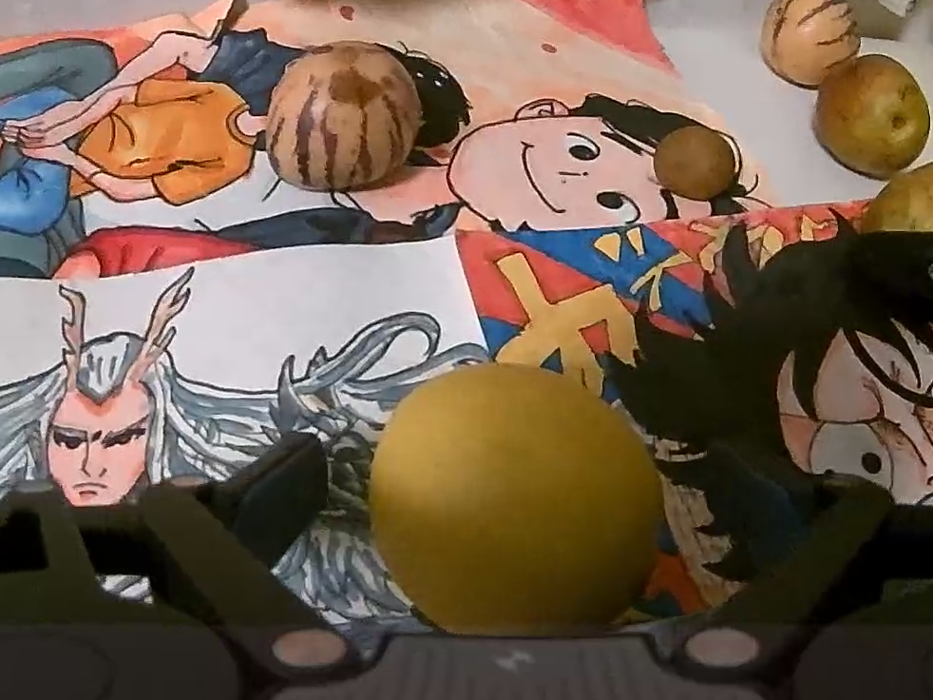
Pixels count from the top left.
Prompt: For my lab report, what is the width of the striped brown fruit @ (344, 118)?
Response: 0.050 m

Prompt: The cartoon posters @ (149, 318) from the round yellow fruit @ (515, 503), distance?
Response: 0.131 m

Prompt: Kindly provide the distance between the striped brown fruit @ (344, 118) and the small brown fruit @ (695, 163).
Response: 0.124 m

